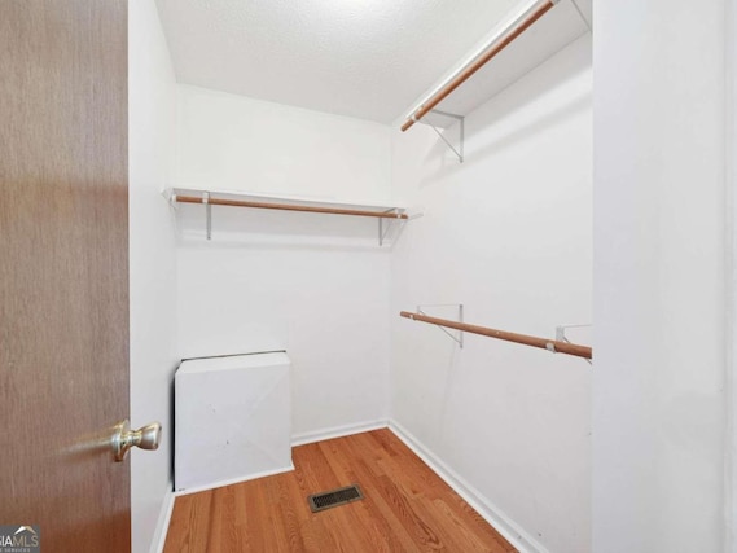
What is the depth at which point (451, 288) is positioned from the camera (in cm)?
195

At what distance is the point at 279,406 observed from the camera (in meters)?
2.09

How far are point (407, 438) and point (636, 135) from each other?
7.66 ft

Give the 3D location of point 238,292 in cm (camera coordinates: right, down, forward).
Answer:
(-90, 11, 224)

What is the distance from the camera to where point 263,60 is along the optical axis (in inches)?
72.3

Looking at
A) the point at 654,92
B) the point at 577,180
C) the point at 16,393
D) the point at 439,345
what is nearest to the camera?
the point at 16,393

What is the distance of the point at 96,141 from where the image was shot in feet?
1.75

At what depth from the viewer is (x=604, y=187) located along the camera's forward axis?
0.63 m

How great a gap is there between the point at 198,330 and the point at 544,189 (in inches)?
85.2

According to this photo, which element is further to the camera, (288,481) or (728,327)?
(288,481)

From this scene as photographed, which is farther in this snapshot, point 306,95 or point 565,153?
point 306,95

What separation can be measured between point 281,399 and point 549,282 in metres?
1.71

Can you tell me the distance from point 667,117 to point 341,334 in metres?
2.23

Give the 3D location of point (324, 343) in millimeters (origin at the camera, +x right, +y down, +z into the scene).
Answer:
(-337, 519, 2470)

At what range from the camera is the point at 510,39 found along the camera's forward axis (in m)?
1.13

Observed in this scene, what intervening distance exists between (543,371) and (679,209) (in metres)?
1.06

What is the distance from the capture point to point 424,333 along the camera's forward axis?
2230mm

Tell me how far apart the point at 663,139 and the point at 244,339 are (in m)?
2.29

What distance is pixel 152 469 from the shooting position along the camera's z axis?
140 cm

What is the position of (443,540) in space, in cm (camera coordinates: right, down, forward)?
(36, 125, 151)

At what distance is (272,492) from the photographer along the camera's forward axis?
186 centimetres

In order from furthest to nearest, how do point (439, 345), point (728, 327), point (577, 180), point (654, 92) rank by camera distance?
point (439, 345) > point (577, 180) > point (654, 92) > point (728, 327)

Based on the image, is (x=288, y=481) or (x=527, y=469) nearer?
(x=527, y=469)
